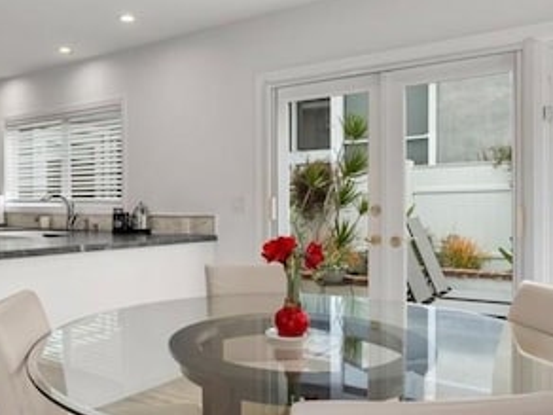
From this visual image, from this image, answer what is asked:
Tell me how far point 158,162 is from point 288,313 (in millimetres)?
2808

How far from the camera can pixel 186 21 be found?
12.8 feet

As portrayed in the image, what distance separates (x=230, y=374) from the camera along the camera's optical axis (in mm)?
1520

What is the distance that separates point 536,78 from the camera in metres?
2.95

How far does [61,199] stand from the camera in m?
5.12

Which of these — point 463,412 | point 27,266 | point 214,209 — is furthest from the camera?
point 214,209

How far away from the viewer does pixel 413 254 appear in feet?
11.3

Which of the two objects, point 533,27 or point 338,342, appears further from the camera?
point 533,27

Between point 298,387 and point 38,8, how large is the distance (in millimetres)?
3183

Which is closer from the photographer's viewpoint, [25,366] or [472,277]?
[25,366]

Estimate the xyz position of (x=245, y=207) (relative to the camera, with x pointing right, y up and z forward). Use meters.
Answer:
(-0.23, 0.00, 3.87)

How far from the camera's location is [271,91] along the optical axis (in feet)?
12.4

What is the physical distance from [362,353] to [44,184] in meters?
4.45

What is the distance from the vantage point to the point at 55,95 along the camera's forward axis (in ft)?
16.6

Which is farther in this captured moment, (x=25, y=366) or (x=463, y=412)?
(x=25, y=366)

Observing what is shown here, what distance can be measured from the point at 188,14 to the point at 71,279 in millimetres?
1942

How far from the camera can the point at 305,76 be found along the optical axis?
363 centimetres

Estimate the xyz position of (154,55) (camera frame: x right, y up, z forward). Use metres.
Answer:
(-1.00, 1.22, 4.37)

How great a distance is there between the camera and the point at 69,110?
16.2 ft

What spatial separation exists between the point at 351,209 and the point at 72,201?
276cm

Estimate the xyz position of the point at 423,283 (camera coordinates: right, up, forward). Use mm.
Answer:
(867, -456, 3456)

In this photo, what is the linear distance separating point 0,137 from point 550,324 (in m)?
5.35

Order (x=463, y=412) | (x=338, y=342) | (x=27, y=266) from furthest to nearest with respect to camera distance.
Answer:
1. (x=27, y=266)
2. (x=338, y=342)
3. (x=463, y=412)
